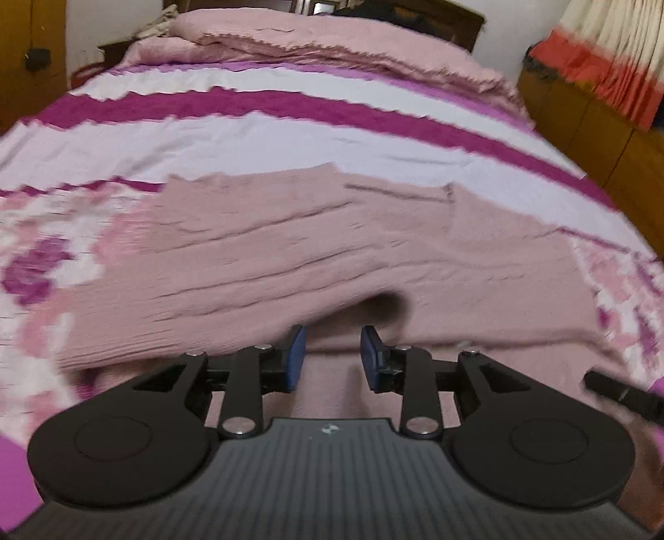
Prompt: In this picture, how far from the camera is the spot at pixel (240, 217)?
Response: Approximately 0.255 meters.

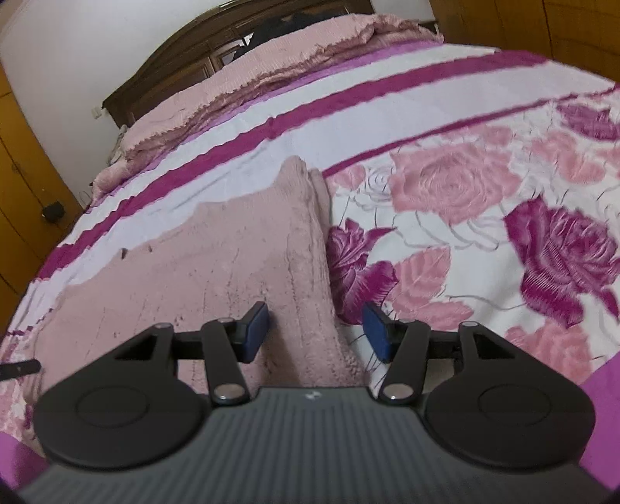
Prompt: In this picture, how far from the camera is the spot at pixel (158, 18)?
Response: Approximately 1.366 meters.

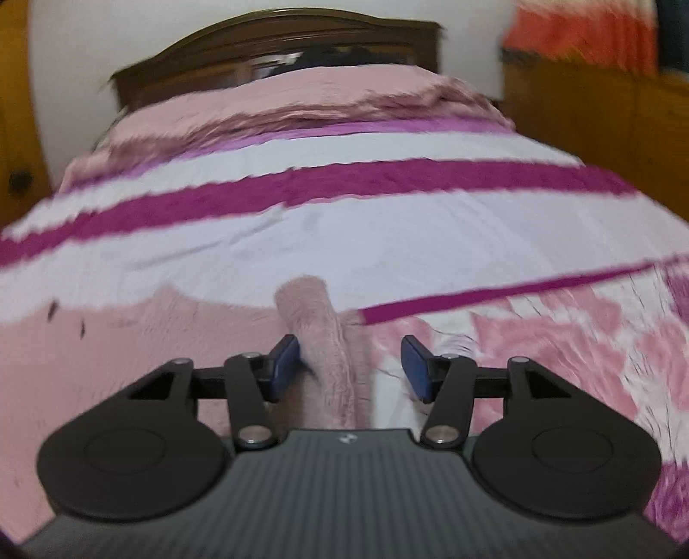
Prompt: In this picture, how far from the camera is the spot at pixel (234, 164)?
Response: Approximately 0.611 meters.

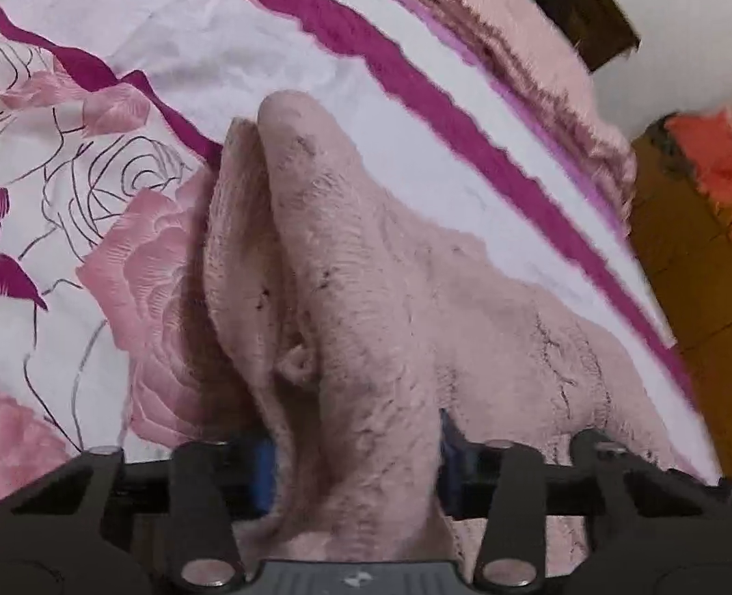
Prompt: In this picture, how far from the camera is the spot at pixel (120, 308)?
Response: Approximately 0.140 meters.

